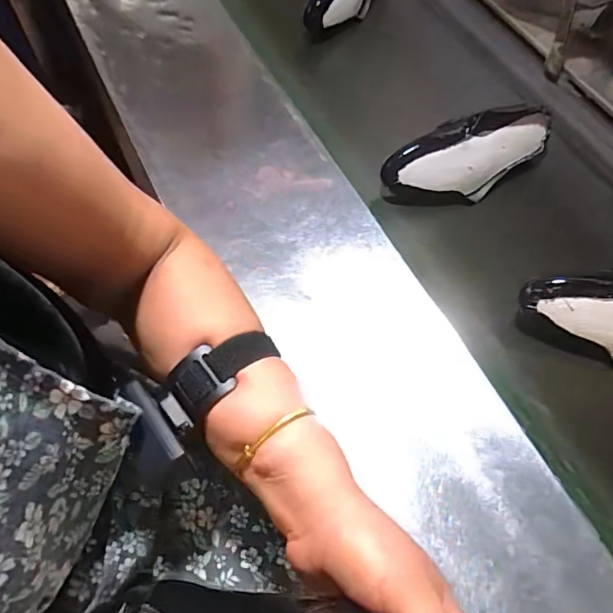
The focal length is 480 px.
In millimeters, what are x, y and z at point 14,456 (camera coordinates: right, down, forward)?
(-120, 63, 215)

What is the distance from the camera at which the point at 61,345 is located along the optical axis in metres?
0.25

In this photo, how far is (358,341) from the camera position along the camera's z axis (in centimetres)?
52.2

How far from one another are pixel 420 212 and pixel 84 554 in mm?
551

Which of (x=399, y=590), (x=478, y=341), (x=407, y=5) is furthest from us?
(x=407, y=5)

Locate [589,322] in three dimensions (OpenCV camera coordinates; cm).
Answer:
(32.2, 1.8, 51.1)

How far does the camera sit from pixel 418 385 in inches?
19.23

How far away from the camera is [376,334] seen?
1.725 feet

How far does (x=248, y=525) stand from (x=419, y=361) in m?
0.23

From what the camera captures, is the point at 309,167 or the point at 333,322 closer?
the point at 333,322

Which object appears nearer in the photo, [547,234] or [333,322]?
[333,322]

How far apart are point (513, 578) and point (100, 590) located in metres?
0.33

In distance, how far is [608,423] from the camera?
0.69 meters

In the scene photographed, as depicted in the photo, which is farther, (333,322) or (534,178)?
(534,178)

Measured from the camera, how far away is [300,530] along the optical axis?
260 mm

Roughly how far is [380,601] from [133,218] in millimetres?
241

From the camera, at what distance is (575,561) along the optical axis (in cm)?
40.0

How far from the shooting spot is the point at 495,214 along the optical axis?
0.69m

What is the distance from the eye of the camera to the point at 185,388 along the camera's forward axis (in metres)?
0.30

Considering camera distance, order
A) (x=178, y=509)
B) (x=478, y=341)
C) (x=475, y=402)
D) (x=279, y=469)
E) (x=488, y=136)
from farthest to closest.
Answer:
1. (x=488, y=136)
2. (x=478, y=341)
3. (x=475, y=402)
4. (x=178, y=509)
5. (x=279, y=469)

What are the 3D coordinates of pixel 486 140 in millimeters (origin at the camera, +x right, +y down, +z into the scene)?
(250, -228, 646)

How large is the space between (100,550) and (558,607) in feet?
1.22
